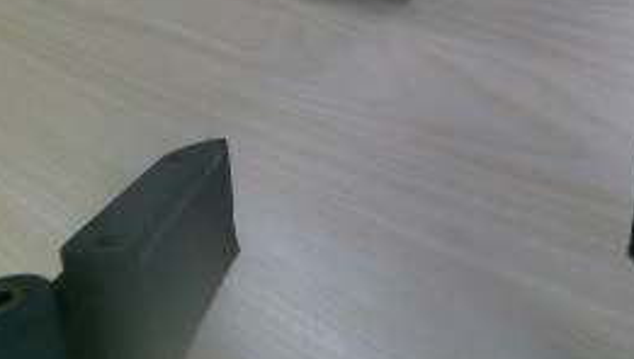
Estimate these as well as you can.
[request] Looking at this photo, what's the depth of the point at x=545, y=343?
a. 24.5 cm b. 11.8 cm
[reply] b
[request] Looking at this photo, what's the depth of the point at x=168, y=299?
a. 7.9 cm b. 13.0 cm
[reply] a
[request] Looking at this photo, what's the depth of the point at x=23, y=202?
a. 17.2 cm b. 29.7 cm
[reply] a
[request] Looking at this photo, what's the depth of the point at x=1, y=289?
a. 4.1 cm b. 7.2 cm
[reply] b
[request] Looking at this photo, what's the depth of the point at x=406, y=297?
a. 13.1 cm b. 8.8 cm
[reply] a
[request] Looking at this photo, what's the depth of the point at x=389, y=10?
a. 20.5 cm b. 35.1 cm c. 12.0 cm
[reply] a
